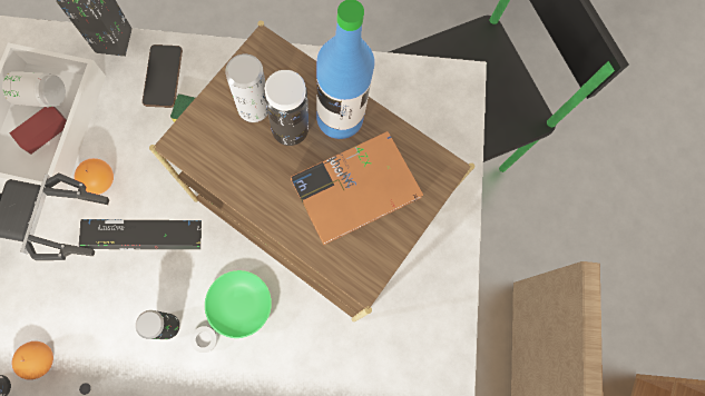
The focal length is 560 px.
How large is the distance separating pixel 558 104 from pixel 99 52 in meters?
1.72

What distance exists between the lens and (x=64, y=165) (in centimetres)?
116.4

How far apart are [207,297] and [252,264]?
11.6 centimetres

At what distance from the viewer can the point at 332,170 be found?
87.2 centimetres

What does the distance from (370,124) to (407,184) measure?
0.12 m

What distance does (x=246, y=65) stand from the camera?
2.560 feet

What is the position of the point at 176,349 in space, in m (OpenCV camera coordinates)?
(-0.361, 0.312, 1.126)

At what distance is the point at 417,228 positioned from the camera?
874mm

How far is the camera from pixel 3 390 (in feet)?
3.48

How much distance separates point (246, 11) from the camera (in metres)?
2.29

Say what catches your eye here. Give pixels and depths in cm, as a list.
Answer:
- book [355,187]: 86.8 cm
- jar [287,107]: 75.0 cm
- bowl [237,304]: 115.3 cm

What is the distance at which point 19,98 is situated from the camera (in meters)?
1.15

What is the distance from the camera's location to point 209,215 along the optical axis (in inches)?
47.28

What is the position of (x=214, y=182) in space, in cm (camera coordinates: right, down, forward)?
(-21.9, -2.4, 87.2)
